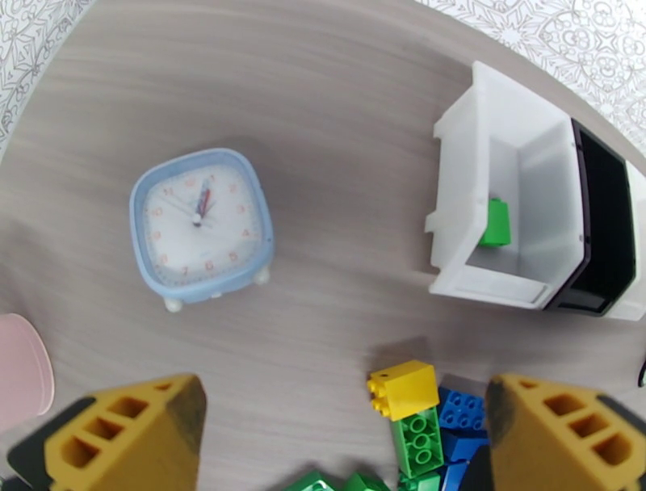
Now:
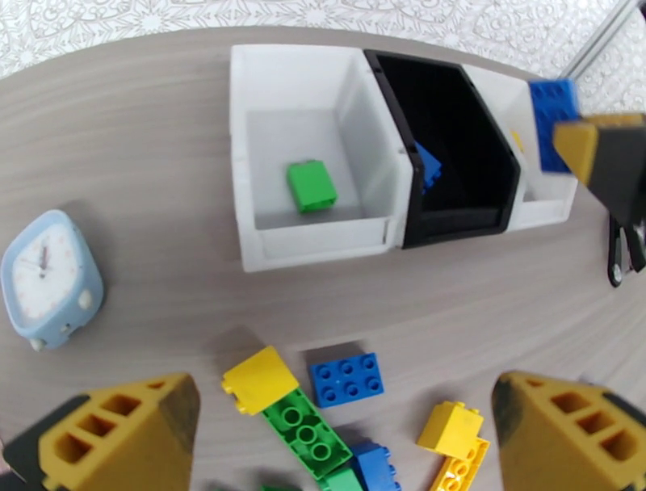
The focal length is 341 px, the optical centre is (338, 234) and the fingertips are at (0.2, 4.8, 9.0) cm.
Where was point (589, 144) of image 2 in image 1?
out of view
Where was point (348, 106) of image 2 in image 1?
[538, 160]
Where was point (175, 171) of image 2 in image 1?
[370, 152]
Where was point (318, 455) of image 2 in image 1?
[420, 458]
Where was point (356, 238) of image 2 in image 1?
[518, 292]
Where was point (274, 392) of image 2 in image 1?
[418, 404]
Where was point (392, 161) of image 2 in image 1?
[570, 242]
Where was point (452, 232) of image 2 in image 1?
[572, 308]
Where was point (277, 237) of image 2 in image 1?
[472, 274]
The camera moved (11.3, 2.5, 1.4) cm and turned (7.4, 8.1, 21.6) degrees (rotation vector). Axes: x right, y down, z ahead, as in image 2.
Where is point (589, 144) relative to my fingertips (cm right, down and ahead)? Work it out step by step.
Same point in image 1: out of view, so can't triangulate
Depth ~ 13.5 cm
Right of the camera ~ 13.3 cm
Down from the camera ~ -4.7 cm
Offset = (right, down, depth) - fingertips = (13.3, -4.7, 13.5) - (0.2, 4.8, 9.0) = (13.1, -9.5, 4.5) cm
Between the fingers? no
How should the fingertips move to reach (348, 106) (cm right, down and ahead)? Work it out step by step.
Same point in image 1: (538, 160)
Lens distortion: too large to triangulate
Depth ~ 30.0 cm
Right of the camera ~ 0.9 cm
Down from the camera ~ -11.9 cm
Offset = (right, down, depth) - fingertips = (0.9, -11.9, 30.0) - (0.2, 4.8, 9.0) = (0.7, -16.7, 21.0) cm
Between the fingers? no
